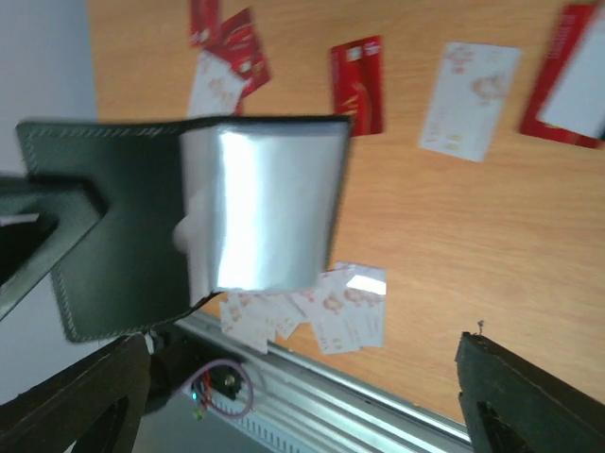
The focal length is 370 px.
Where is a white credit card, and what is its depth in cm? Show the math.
Pixel: (477, 71)
Opposite edges: (435, 88), (501, 107)
Apparent size = √((501 − 435)² + (107 − 88)²) = 69 px
Real size ≈ 5.2 cm
Depth = focal length × real size ÷ apparent size = 370 × 5.2 ÷ 69 = 27.9 cm
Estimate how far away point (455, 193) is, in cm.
31.2
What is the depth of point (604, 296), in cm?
26.5
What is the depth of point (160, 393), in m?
0.480
